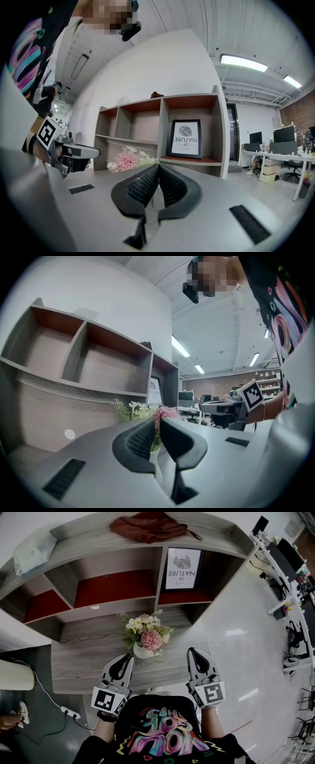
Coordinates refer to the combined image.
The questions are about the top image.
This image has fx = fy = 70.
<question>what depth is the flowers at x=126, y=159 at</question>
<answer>The flowers at x=126, y=159 sits about 17.2 centimetres away.</answer>
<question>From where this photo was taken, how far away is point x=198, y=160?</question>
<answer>It's about 25.8 centimetres away.</answer>
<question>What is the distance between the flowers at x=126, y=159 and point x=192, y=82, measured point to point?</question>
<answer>About 56.7 centimetres, straight-line.</answer>
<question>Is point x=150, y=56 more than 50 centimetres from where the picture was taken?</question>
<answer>yep</answer>
